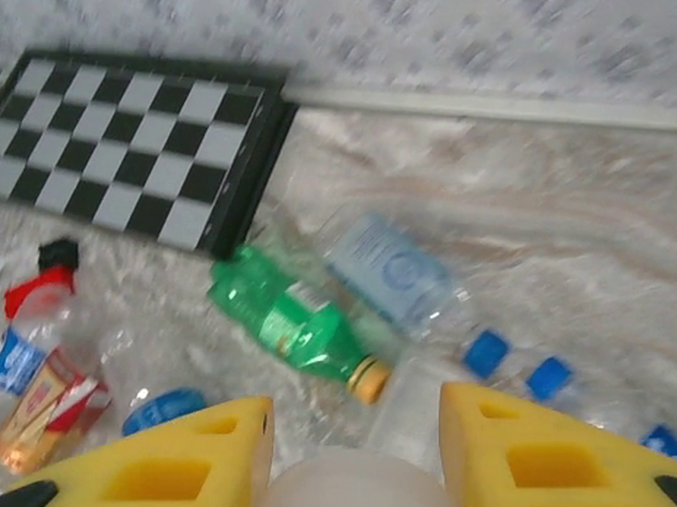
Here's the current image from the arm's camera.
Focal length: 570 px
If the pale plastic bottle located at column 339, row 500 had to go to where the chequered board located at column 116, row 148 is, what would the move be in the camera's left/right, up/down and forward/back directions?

left: 0.227 meters, up: 0.096 meters, forward: 0.479 meters

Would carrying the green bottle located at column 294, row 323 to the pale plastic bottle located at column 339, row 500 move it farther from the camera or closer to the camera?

closer

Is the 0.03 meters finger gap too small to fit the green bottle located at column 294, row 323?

yes

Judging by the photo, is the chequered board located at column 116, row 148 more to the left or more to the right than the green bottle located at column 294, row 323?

left

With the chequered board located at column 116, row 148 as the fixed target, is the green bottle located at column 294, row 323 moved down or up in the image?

up

